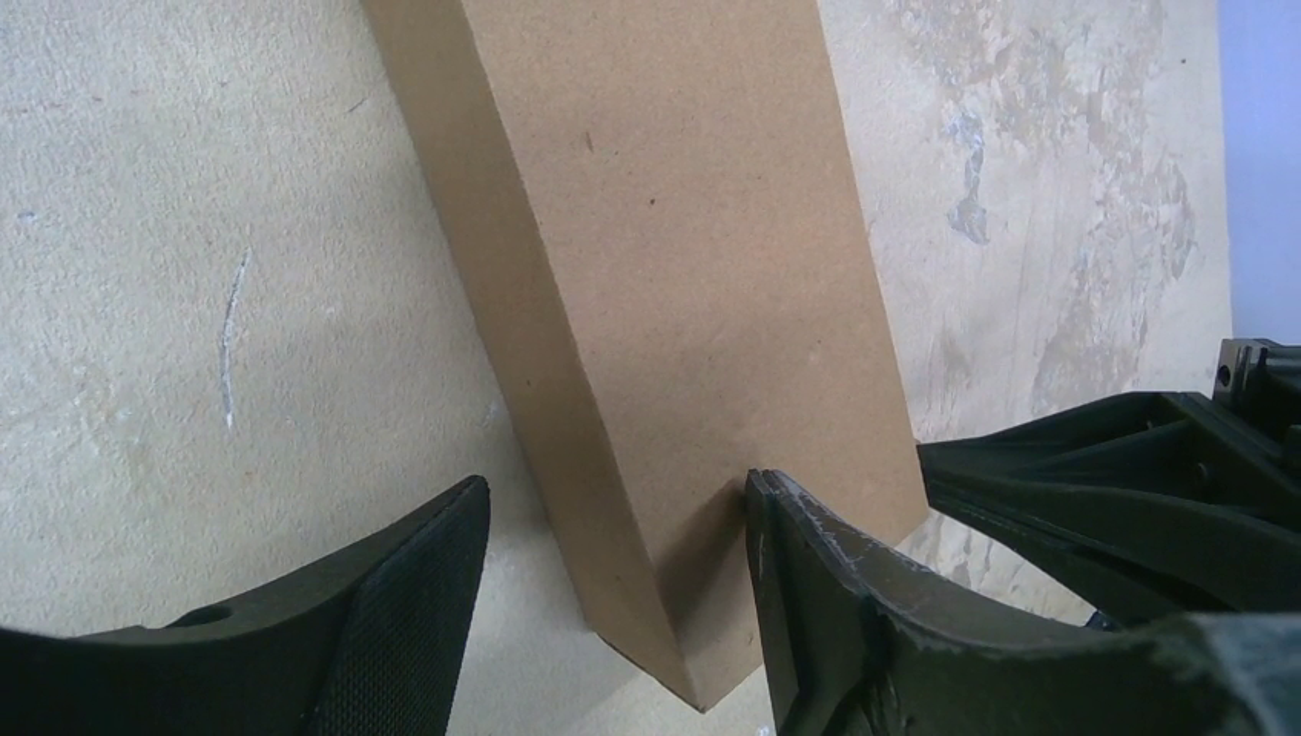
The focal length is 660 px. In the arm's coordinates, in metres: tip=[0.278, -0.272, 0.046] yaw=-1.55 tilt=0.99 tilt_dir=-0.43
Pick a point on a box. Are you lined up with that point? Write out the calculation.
Box: at (625, 126)
Spot straight below the gripper: (626, 480)
Gap right in the picture ~ -0.012 m
Gap up in the picture ~ 0.072 m
Picture right, in the arm's axes = (cos(yaw), sin(yaw)) = (cos(-1.55), sin(-1.55)) = (0.021, -1.000)
Picture up, in the arm's axes = (-sin(yaw), cos(yaw)) = (1.000, 0.021)
Move = gap right * picture right + gap up * picture up = -0.012 * (0.021, -1.000) + 0.072 * (1.000, 0.021) = (0.072, 0.014) m
Target = tip + move = (0.278, -0.272) + (0.072, 0.014) = (0.350, -0.258) m
Distance to move = sqrt(0.072**2 + 0.014**2) = 0.073 m
Lined up (within 0.02 m)? 0.073 >= 0.02, so no
